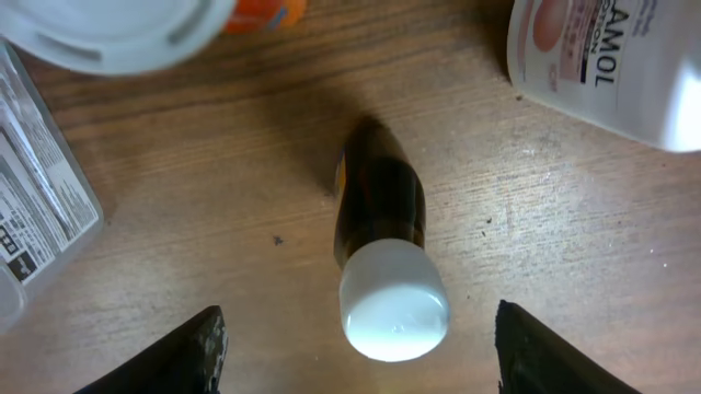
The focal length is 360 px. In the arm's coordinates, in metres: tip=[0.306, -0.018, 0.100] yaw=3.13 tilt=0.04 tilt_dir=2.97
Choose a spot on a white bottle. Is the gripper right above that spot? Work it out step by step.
White bottle: at (613, 66)
Spot straight below the gripper: (346, 326)
Offset right in the image ≈ 0.077 m
Offset up in the image ≈ 0.063 m
Image right, in the arm's axes = (cos(yaw), sin(yaw)) = (cos(3.13), sin(3.13)) = (-1.000, 0.012)
Image up, in the arm's axes = (-sin(yaw), cos(yaw)) = (-0.012, -1.000)
Move = offset right × image right + offset up × image up = 0.077 × (-1.000, 0.012) + 0.063 × (-0.012, -1.000) = (-0.078, -0.062) m
New position = tip + move = (0.306, -0.018) + (-0.078, -0.062) = (0.228, -0.080) m
Length of the move = √((-0.078)² + (-0.062)²) = 0.100 m
Lined up (within 0.02 m)? 0.100 ≥ 0.02, so no
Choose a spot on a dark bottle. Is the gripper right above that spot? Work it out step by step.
Dark bottle: at (381, 208)
Spot straight below the gripper: (346, 326)
Offset right in the image ≈ 0.013 m
Offset up in the image ≈ 0.019 m
Image right, in the arm's axes = (cos(yaw), sin(yaw)) = (cos(3.13), sin(3.13)) = (-1.000, 0.012)
Image up, in the arm's axes = (-sin(yaw), cos(yaw)) = (-0.012, -1.000)
Move = offset right × image right + offset up × image up = 0.013 × (-1.000, 0.012) + 0.019 × (-0.012, -1.000) = (-0.013, -0.019) m
New position = tip + move = (0.306, -0.018) + (-0.013, -0.019) = (0.293, -0.037) m
Length of the move = √((-0.013)² + (-0.019)²) = 0.023 m
Lined up (within 0.02 m)? 0.023 ≥ 0.02, so no
